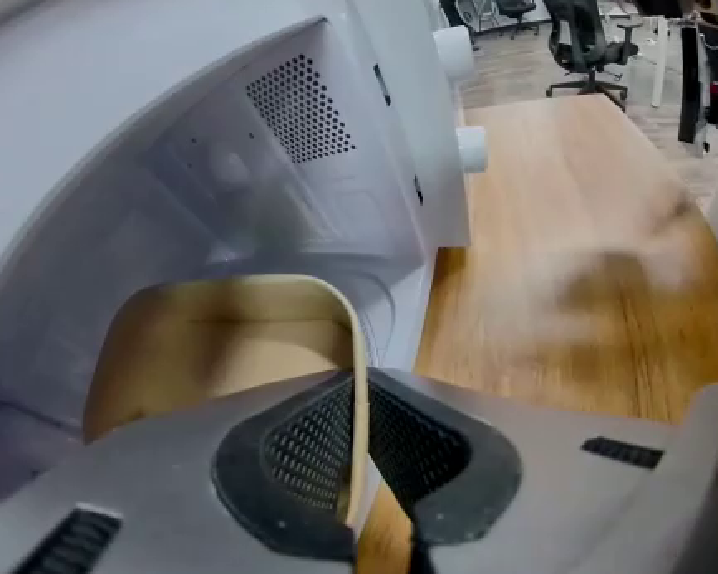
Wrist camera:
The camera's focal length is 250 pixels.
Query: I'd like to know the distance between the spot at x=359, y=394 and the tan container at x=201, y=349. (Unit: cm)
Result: 10.7 cm
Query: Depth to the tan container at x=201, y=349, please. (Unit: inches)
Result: 5.7 in
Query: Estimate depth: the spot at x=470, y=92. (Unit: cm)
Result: 183.8 cm
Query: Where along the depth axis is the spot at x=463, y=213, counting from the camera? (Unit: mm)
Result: 199 mm
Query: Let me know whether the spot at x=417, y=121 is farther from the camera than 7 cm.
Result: yes
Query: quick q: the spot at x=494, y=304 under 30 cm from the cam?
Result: yes
